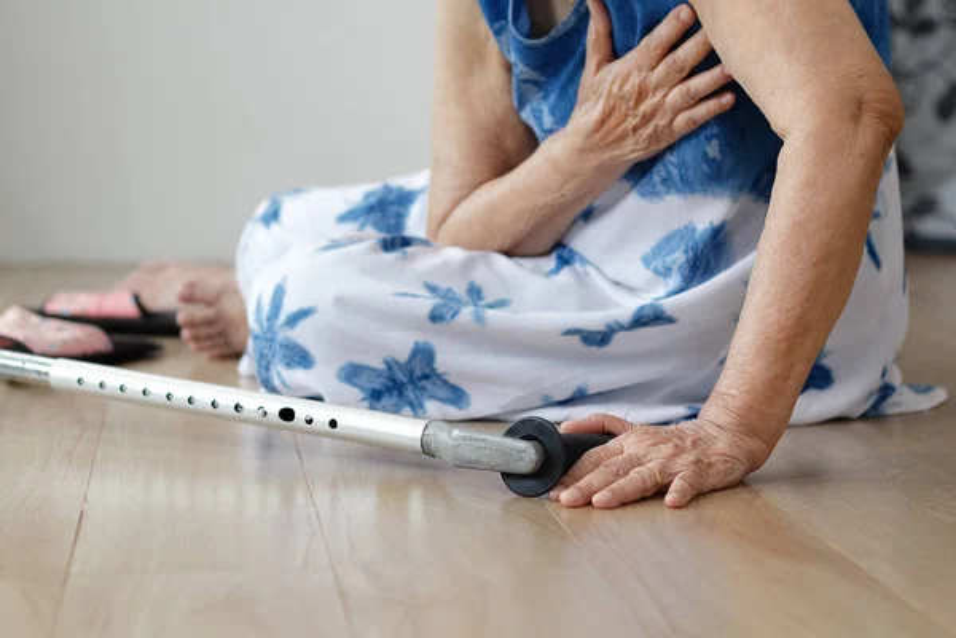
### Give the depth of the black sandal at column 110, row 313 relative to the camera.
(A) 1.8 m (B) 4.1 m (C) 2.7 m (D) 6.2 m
C

